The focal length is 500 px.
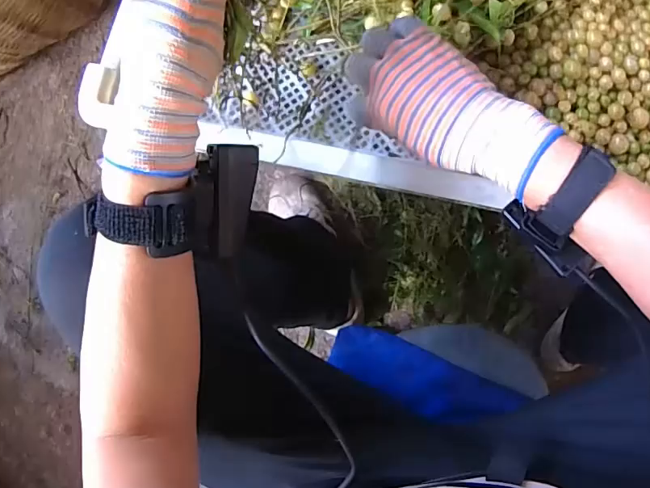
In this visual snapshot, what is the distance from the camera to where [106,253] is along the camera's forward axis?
0.25 meters

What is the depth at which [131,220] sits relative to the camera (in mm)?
239

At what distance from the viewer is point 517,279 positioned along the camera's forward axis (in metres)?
0.72

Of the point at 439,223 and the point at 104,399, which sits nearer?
the point at 104,399

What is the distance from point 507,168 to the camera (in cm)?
31.9

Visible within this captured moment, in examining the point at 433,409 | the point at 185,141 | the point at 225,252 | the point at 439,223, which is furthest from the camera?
the point at 439,223

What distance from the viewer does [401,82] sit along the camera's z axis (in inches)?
13.02

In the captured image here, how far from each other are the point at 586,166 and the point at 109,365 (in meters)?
0.31

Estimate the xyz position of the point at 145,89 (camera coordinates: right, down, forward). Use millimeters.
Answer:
(-86, -71, 216)

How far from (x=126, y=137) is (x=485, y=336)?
0.47 m

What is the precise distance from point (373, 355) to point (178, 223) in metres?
0.36

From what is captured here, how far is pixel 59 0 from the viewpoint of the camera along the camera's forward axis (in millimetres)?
657

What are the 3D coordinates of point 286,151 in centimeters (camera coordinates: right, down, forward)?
(-3.4, -8.0, 43.2)

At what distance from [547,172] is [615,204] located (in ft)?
0.16

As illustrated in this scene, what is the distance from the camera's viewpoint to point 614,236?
270 mm

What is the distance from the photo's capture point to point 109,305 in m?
0.26

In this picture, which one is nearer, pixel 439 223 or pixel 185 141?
pixel 185 141

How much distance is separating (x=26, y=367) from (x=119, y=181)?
781 mm

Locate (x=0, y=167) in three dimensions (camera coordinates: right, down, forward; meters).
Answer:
(-0.659, -0.138, 0.842)

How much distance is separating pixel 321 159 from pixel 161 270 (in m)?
0.20

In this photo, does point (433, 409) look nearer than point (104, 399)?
No

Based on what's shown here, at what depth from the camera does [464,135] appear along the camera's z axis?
32.3 cm

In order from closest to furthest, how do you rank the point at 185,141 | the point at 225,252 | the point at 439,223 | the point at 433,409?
the point at 185,141
the point at 225,252
the point at 433,409
the point at 439,223
